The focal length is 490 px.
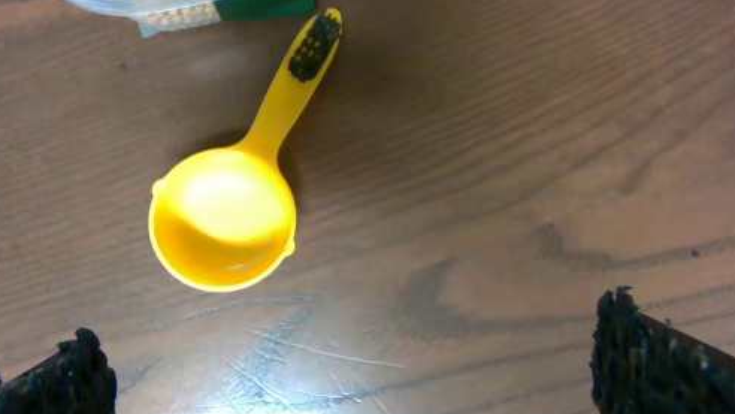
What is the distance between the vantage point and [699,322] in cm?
26.6

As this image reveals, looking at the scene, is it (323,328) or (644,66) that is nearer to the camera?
(323,328)

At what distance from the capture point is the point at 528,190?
26.1 centimetres

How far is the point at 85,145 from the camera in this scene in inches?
9.41

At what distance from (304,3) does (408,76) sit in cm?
6.7

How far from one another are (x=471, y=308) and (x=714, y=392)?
0.620 feet

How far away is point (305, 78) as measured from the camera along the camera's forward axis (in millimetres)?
237

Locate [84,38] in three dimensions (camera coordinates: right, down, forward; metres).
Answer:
(-0.150, -0.089, 0.243)

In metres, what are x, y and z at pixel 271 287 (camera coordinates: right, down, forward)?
(-0.049, 0.041, 0.244)

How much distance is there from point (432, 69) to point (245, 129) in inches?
4.09

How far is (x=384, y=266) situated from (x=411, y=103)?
0.087 m

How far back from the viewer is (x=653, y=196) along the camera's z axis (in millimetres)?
267

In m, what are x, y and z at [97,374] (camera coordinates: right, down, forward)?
(-0.053, 0.033, 0.092)

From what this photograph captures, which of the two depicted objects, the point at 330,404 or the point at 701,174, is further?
the point at 701,174

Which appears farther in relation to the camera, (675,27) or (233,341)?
(675,27)

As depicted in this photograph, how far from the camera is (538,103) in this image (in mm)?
264

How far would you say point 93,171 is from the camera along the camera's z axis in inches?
9.40

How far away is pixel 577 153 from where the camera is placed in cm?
26.5

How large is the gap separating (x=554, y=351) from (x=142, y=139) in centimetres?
23.9

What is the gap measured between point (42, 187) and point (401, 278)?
0.189 meters

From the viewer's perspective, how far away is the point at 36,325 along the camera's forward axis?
23.1cm
